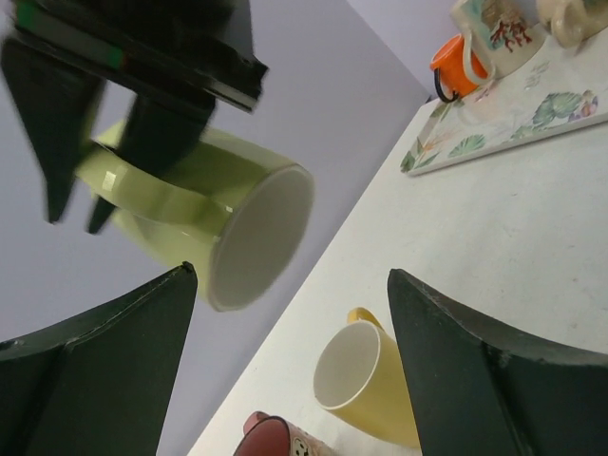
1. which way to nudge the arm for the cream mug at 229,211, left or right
left
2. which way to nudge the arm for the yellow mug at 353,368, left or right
right
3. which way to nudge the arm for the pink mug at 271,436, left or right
left
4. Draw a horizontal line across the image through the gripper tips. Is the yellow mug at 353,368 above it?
no
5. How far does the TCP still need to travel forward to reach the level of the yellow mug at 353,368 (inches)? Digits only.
1.6
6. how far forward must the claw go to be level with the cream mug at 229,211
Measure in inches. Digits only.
0.6
